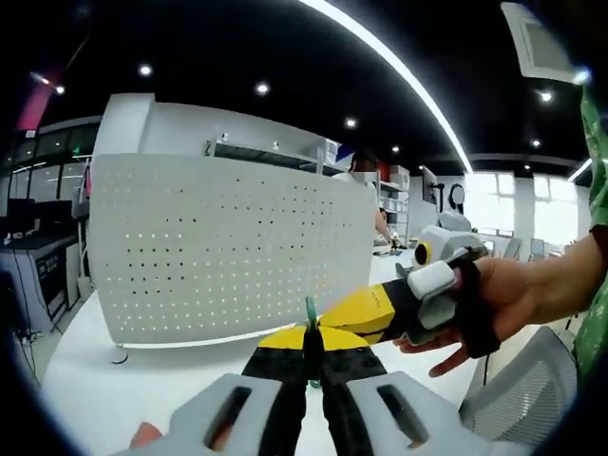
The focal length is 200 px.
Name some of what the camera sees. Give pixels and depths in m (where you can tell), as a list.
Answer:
- small green hook [310, 309]
- white perforated mounting plate [228, 247]: 0.354 m
- white table [85, 380]

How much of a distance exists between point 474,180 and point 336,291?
5855 millimetres

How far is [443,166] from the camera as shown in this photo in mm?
4668

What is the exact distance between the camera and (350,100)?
8.891 feet

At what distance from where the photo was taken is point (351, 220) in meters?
0.536

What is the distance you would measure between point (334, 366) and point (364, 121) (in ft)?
13.258

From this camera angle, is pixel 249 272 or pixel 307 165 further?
pixel 307 165

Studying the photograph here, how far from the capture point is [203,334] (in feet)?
1.086

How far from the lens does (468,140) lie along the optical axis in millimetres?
3035

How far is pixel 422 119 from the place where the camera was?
9.421 ft

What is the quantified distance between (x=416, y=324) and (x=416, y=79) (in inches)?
93.79

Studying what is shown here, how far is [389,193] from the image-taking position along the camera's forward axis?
4.757 m

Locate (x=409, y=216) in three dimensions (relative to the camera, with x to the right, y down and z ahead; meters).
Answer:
(2.789, -0.457, 5.063)

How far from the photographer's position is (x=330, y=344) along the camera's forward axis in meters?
0.081

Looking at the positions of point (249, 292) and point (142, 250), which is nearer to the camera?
point (142, 250)

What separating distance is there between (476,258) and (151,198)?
1.453 ft

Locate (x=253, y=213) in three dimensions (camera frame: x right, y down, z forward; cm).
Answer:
(-10.7, -3.7, 37.5)

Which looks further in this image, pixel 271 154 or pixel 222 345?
pixel 271 154
